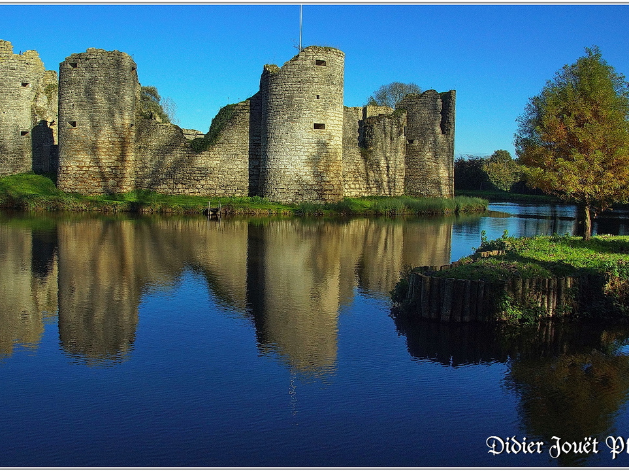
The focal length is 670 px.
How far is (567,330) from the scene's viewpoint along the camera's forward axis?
387 inches

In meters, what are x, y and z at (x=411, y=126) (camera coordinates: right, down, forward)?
(5.87, -6.65, 41.06)

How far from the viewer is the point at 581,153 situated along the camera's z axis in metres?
17.6

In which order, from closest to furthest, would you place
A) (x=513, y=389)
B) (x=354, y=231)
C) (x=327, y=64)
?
(x=513, y=389)
(x=354, y=231)
(x=327, y=64)

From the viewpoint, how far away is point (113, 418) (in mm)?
6176

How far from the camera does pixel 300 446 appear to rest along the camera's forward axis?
580cm

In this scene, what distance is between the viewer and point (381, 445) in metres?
5.90

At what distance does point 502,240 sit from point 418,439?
1011 centimetres

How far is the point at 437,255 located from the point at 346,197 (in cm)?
1859

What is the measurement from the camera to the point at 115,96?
33.1m

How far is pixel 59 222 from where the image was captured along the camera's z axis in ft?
81.0

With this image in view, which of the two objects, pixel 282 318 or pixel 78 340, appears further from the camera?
pixel 282 318

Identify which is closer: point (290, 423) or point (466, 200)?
point (290, 423)

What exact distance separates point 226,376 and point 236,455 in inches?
73.8

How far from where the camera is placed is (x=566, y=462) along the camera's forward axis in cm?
574

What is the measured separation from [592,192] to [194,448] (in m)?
14.8

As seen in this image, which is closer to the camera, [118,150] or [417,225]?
[417,225]

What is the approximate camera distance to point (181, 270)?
14208 mm

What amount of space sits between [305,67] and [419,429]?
2689cm

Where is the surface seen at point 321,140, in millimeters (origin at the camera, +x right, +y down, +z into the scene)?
(337, -4529, 32019)

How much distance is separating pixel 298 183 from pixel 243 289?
20.1 m

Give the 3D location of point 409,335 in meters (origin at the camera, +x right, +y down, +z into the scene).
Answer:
(1.31, 1.37, 9.31)

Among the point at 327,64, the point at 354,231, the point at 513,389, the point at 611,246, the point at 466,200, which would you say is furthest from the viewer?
the point at 466,200
